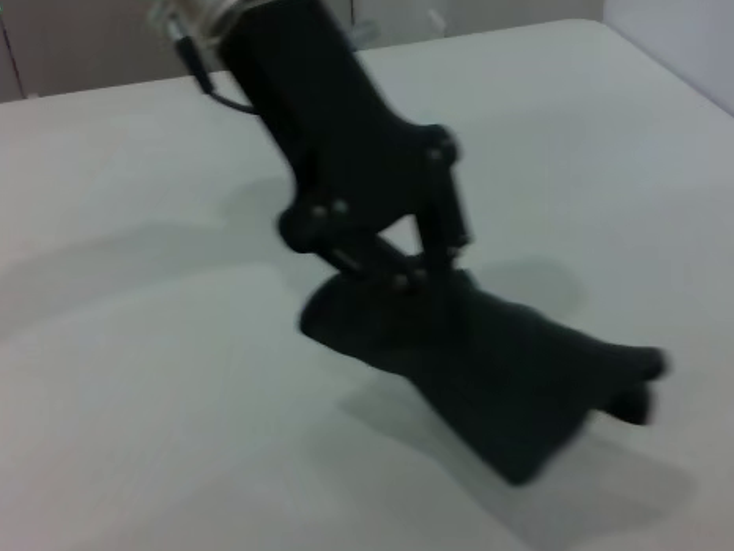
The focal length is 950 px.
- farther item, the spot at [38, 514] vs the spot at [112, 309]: the spot at [112, 309]
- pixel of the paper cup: not in the image
